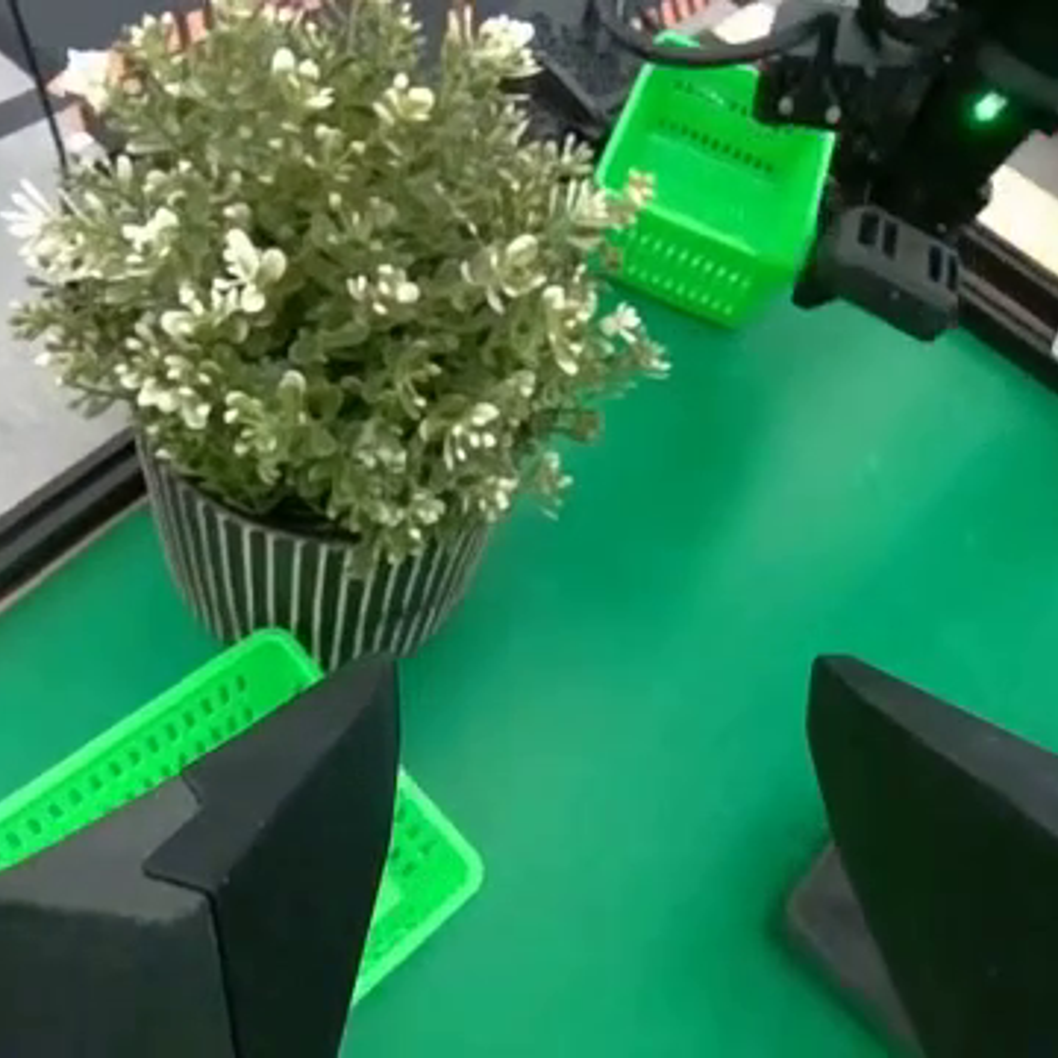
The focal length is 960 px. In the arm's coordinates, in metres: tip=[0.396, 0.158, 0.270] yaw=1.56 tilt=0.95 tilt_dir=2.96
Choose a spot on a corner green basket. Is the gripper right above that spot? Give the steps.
Corner green basket: at (254, 677)
Spot straight below the gripper: (370, 1005)
Offset right in the picture ≈ -0.054 m
Offset up in the picture ≈ 0.097 m
Picture right, in the arm's axes = (cos(yaw), sin(yaw)) = (cos(1.56), sin(1.56)) = (0.011, 1.000)
Picture up, in the arm's axes = (-sin(yaw), cos(yaw)) = (-1.000, 0.011)
Move = offset right × picture right + offset up × picture up = -0.054 × (0.011, 1.000) + 0.097 × (-1.000, 0.011) = (-0.098, -0.053) m
Target = tip + move = (0.396, 0.158) + (-0.098, -0.053) = (0.298, 0.105) m
Length of the move = √((-0.098)² + (-0.053)²) = 0.111 m
Lined up (within 0.02 m)? 0.111 ≥ 0.02, so no
